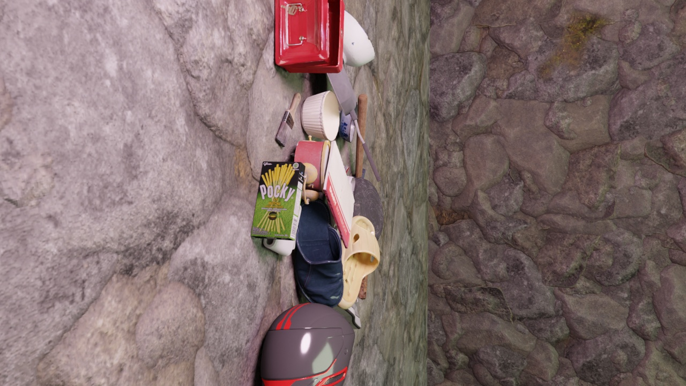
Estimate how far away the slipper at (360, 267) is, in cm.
123.2
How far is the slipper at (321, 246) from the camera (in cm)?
109.7
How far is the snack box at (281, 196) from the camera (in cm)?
93.8
